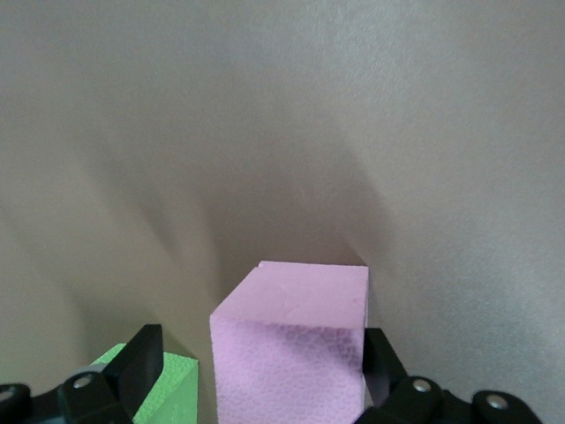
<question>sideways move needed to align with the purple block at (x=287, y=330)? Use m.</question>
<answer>Right: 0.011 meters</answer>
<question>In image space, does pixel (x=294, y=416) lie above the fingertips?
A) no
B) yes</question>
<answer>A</answer>
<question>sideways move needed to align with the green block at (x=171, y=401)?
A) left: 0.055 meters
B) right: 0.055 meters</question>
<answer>A</answer>
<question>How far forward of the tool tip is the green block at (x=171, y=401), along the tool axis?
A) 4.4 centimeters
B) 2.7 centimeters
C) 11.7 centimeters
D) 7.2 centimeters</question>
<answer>B</answer>
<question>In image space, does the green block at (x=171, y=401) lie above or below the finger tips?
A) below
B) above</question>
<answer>A</answer>
